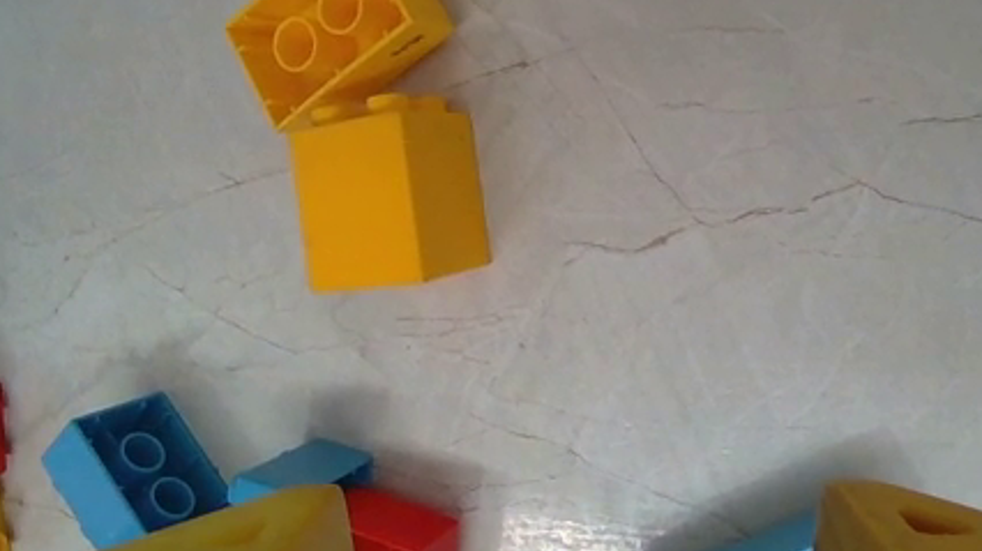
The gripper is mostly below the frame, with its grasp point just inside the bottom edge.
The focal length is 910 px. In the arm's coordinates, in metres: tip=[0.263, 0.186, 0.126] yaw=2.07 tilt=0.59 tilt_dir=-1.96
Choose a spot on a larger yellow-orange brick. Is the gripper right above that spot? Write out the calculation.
Larger yellow-orange brick: at (388, 190)
Spot straight below the gripper: (781, 342)
Error right in the picture ≈ -0.080 m
Error up in the picture ≈ 0.036 m
Picture right, in the arm's axes = (cos(yaw), sin(yaw)) = (cos(2.07), sin(2.07)) = (-0.479, 0.878)
Picture up, in the arm's axes = (-sin(yaw), cos(yaw)) = (-0.878, -0.479)
Move = error right × picture right + error up × picture up = -0.080 × (-0.479, 0.878) + 0.036 × (-0.878, -0.479) = (0.007, -0.087) m
Target = tip + move = (0.263, 0.186) + (0.007, -0.087) = (0.270, 0.099) m
Distance to move = √(0.007² + (-0.087)²) = 0.087 m
Lined up (within 0.02 m)? 0.087 ≥ 0.02, so no
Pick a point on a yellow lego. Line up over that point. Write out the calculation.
Yellow lego: at (342, 26)
Spot straight below the gripper: (781, 342)
Error right in the picture ≈ -0.098 m
Error up in the picture ≈ 0.074 m
Picture right, in the arm's axes = (cos(yaw), sin(yaw)) = (cos(2.07), sin(2.07)) = (-0.479, 0.878)
Picture up, in the arm's axes = (-sin(yaw), cos(yaw)) = (-0.878, -0.479)
Move = error right × picture right + error up × picture up = -0.098 × (-0.479, 0.878) + 0.074 × (-0.878, -0.479) = (-0.018, -0.121) m
Target = tip + move = (0.263, 0.186) + (-0.018, -0.121) = (0.245, 0.065) m
Distance to move = √((-0.018)² + (-0.121)²) = 0.122 m
Lined up before moving (within 0.02 m)? 0.122 ≥ 0.02, so no
